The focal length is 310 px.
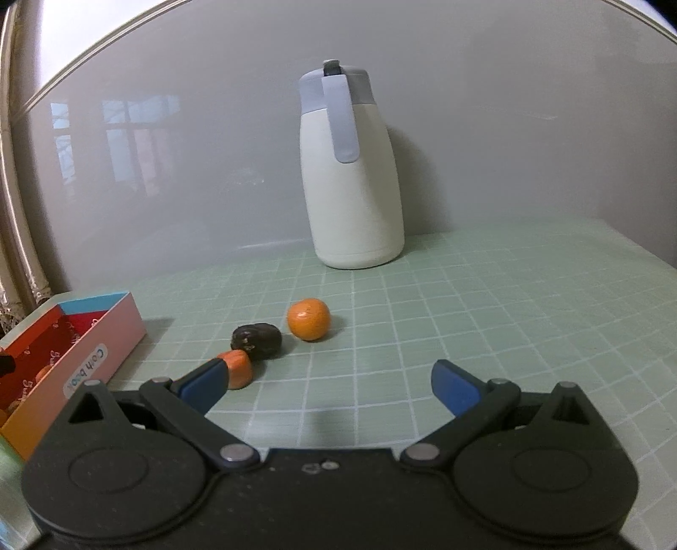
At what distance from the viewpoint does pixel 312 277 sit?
1.335ft

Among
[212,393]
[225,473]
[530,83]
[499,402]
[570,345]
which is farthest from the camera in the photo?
[530,83]

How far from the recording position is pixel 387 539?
3.6 cm

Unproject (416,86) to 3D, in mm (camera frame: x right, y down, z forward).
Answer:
(133, -312, 401)

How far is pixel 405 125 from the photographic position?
16.93 inches

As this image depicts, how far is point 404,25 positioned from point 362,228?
35.0 cm

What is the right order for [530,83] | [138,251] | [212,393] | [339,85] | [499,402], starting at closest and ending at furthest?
[499,402], [212,393], [339,85], [530,83], [138,251]

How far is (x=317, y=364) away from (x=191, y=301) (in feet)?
0.781

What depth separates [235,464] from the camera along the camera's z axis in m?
0.053

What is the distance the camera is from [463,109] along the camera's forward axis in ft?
1.337

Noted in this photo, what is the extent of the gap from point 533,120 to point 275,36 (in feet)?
1.469

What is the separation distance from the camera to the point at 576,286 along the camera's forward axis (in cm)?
26.8

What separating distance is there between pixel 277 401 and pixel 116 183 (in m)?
0.567

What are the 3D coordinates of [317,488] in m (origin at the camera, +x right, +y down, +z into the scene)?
(-0.002, 0.035, 0.048)

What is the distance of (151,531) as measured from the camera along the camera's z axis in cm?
3.2

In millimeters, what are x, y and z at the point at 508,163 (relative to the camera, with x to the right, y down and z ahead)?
(295, -207, 434)

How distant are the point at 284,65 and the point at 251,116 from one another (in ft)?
0.329

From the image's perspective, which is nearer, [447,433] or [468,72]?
[447,433]

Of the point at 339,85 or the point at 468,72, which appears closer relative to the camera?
the point at 339,85

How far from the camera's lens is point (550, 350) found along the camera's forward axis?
0.200 meters

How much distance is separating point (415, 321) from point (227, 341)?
182 mm

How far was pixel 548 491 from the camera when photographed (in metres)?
0.038

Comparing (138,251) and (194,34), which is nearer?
(194,34)
